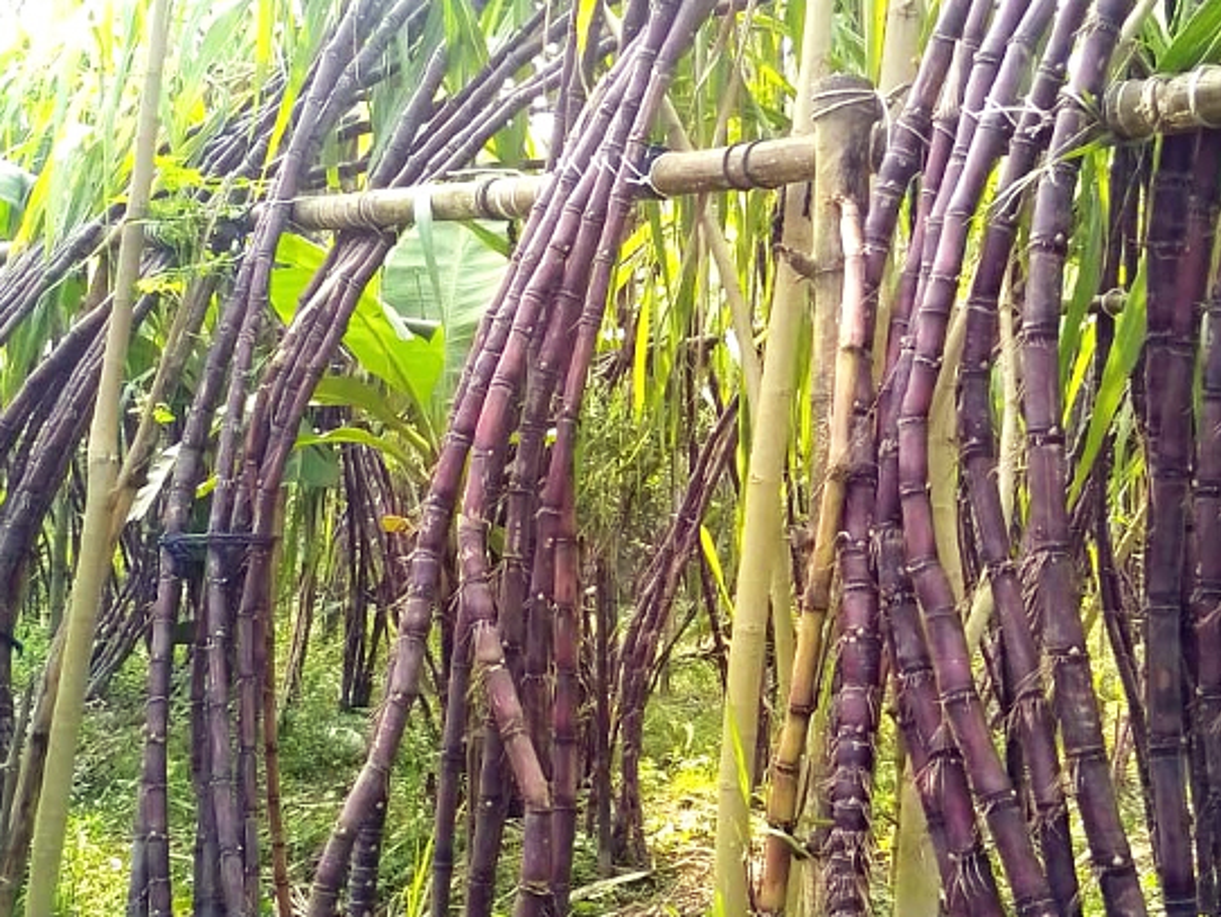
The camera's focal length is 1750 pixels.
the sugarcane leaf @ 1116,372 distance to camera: 1.949 meters
